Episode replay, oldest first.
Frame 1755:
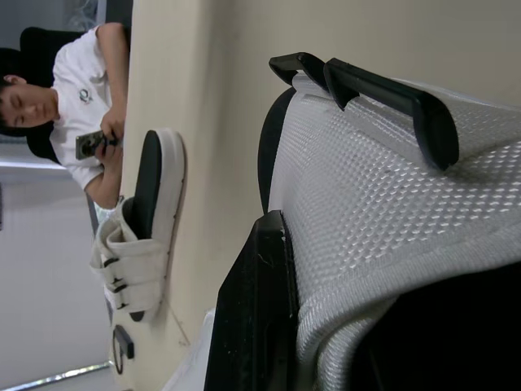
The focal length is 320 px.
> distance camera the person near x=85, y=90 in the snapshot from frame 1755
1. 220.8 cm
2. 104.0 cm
2
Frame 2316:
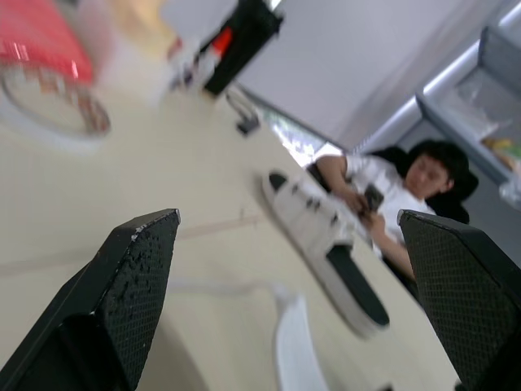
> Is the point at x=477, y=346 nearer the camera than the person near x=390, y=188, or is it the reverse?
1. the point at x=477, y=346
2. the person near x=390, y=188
1
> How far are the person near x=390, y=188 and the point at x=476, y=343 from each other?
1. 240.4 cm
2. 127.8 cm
2
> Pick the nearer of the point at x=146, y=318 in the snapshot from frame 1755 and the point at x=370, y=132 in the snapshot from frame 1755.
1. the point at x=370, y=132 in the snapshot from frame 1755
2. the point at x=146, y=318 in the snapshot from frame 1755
1
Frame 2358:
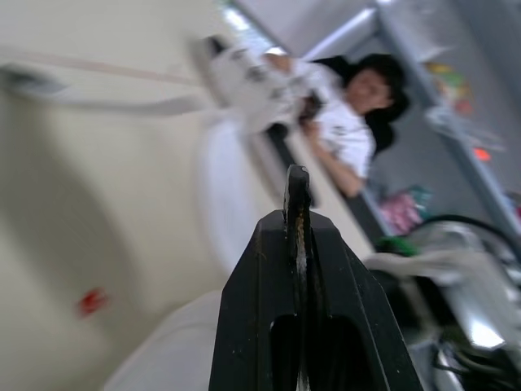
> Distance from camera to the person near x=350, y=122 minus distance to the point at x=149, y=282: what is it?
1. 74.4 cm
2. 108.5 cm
2
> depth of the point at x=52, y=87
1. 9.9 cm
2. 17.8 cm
2
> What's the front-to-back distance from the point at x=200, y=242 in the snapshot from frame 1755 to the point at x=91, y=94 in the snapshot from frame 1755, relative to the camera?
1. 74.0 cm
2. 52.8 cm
1
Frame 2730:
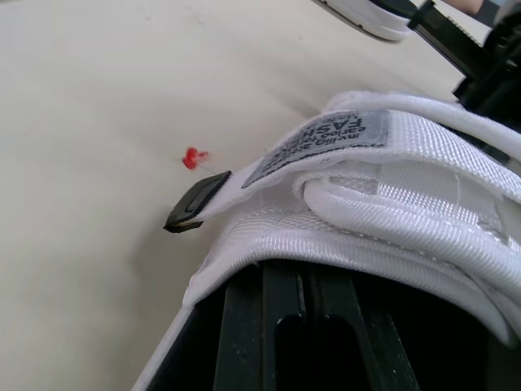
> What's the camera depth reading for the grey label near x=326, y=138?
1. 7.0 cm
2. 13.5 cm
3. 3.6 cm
1
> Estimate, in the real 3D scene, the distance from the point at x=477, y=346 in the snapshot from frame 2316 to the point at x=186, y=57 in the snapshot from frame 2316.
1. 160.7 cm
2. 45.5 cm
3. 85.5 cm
2
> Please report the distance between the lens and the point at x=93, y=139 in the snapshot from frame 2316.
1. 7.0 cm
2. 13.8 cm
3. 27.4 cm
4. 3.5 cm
3
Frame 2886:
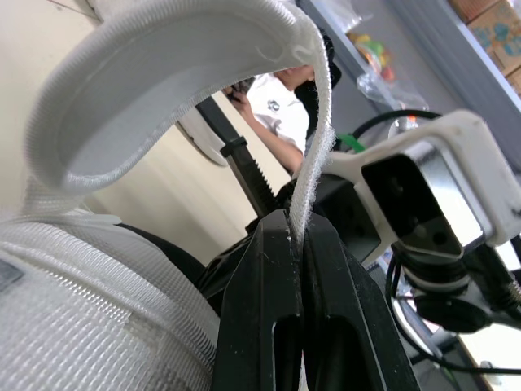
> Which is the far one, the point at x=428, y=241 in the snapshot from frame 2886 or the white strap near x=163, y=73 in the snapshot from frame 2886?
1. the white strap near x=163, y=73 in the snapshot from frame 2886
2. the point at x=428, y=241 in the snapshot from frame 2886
2
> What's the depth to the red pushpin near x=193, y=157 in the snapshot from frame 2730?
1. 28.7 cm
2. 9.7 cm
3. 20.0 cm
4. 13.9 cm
4
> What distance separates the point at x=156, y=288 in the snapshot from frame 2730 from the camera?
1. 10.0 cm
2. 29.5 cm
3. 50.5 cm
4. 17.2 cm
1
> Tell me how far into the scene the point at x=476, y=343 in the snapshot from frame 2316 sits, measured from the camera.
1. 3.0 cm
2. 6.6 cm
2
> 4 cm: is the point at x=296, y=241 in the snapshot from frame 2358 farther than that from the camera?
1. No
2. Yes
2
